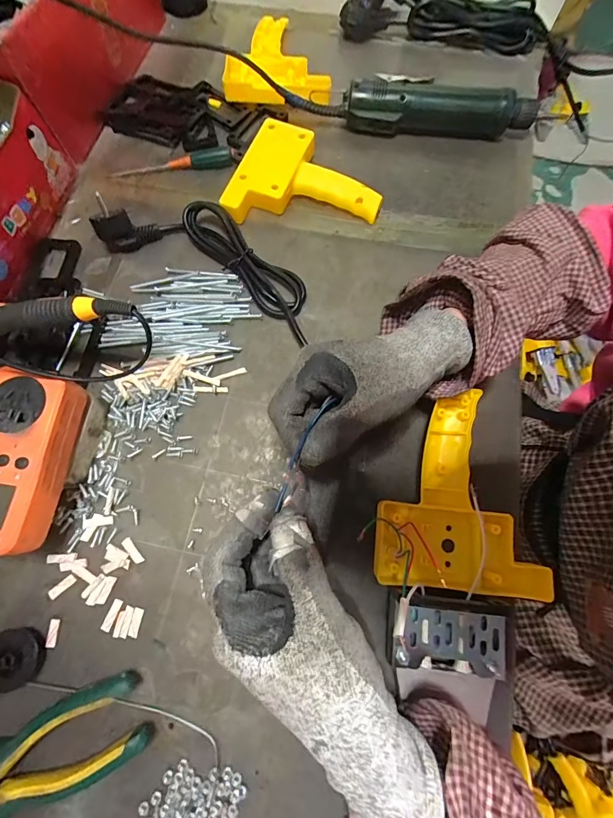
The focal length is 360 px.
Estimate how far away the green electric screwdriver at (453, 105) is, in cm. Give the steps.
Edges: (346, 105), (537, 119)
Physical size across the view ≈ 22.1 cm
Apparent size = √((537 - 346)² + (119 - 105)²) = 192 px
Depth = focal length · physical size / apparent size = 360 · 22.1 / 192 = 41.4 cm
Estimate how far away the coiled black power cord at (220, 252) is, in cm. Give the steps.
Edges: (101, 203), (304, 302)
Physical size across the view ≈ 22.3 cm
Apparent size = √((304 - 101)² + (302 - 203)²) = 226 px
Depth = focal length · physical size / apparent size = 360 · 22.3 / 226 = 35.5 cm
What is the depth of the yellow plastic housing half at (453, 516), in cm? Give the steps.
Edges: (469, 391), (469, 596)
Physical size across the view ≈ 16.4 cm
Apparent size = 596 - 391 = 205 px
Depth = focal length · physical size / apparent size = 360 · 16.4 / 205 = 28.8 cm
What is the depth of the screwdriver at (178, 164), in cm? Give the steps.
Edges: (115, 177), (242, 154)
Physical size across the view ≈ 14.8 cm
Apparent size = √((242 - 115)² + (177 - 154)²) = 129 px
Depth = focal length · physical size / apparent size = 360 · 14.8 / 129 = 41.3 cm
